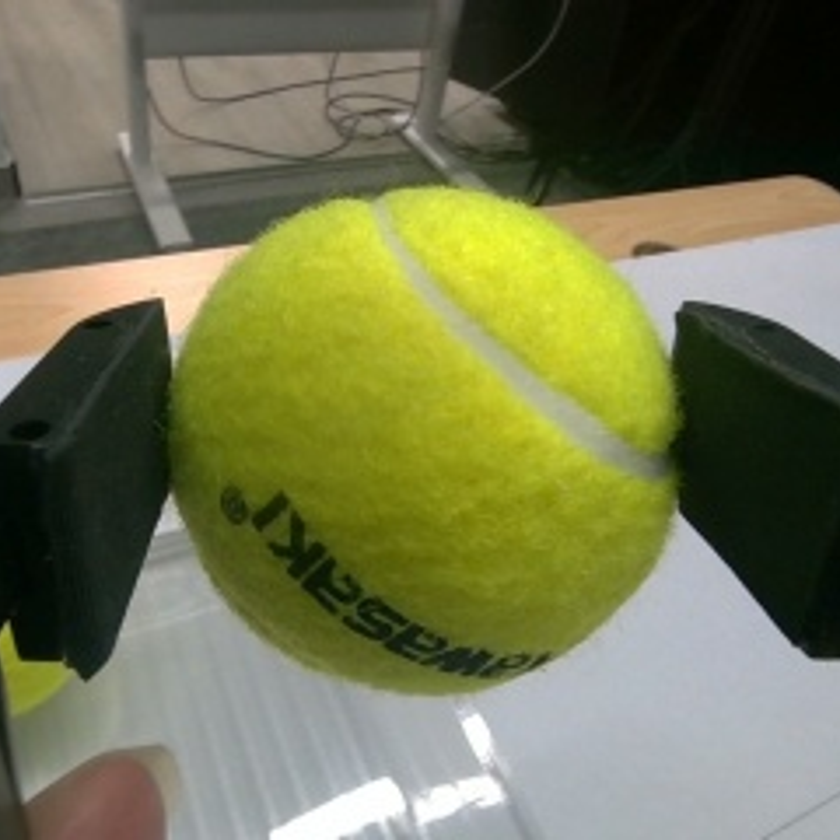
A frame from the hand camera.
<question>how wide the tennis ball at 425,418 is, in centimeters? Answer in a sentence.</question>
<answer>It measures about 7 cm.</answer>
